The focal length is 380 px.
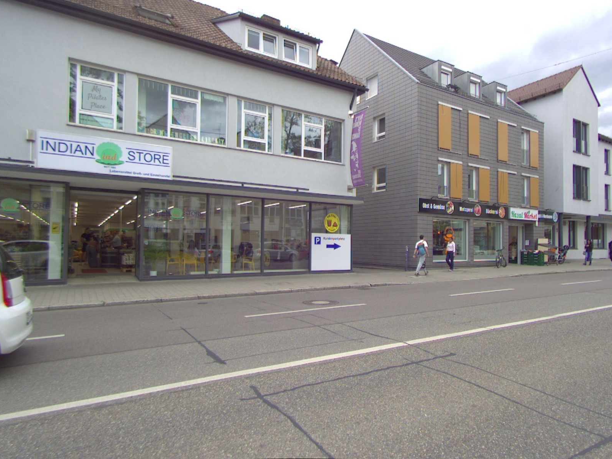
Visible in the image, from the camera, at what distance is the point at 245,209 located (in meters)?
19.0

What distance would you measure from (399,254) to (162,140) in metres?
12.6

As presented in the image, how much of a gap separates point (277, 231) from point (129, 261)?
23.9 feet

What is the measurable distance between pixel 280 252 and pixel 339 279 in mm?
4599

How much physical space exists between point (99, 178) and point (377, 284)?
30.3 feet

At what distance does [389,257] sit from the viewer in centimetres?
2011

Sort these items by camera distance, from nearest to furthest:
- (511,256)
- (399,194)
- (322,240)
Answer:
(322,240) → (399,194) → (511,256)

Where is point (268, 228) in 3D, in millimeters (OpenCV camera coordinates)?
(-1924, -70, 19330)

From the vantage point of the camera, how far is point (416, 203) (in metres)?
18.5

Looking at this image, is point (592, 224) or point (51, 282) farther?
point (592, 224)

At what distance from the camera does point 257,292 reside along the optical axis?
10141 mm

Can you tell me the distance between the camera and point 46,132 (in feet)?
33.1

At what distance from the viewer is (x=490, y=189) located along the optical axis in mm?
22070

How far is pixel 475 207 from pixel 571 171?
12.4 m

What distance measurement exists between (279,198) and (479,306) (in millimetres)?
10512

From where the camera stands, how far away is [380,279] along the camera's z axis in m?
13.0

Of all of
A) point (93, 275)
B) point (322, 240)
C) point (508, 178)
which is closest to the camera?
point (93, 275)

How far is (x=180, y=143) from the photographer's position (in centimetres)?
1291

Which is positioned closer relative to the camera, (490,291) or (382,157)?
(490,291)

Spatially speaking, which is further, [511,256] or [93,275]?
[511,256]

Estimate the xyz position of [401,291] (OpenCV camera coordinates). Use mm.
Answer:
(2607, 1628, 10380)

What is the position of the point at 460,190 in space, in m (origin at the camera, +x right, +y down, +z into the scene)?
(8.39, -2.04, 20.56)

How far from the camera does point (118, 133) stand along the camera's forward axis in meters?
11.9
